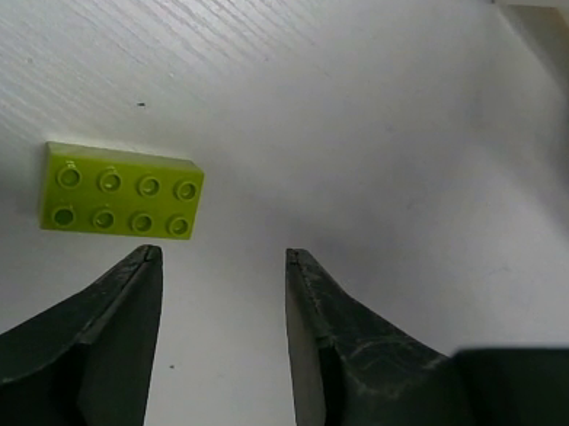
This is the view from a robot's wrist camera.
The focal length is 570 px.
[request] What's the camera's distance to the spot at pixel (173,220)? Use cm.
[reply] 23.9
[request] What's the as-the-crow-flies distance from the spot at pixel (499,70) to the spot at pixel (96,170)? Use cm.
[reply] 22.4
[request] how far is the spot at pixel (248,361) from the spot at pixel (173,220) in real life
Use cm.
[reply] 11.1
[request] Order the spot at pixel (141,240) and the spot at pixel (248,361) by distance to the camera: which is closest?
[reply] spot at pixel (141,240)
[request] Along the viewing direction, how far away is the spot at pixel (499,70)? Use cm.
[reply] 31.9
